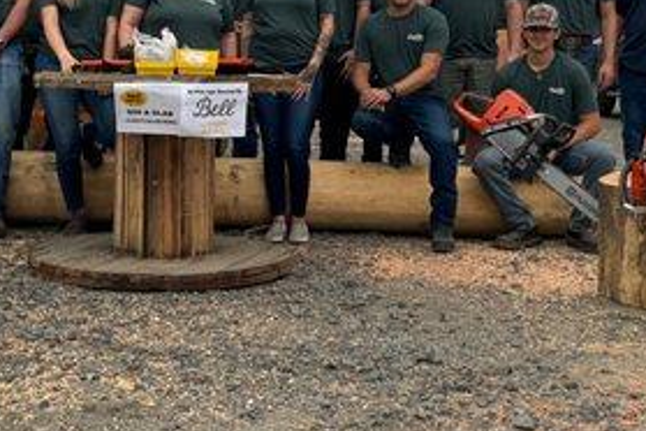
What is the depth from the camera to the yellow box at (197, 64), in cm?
578.5
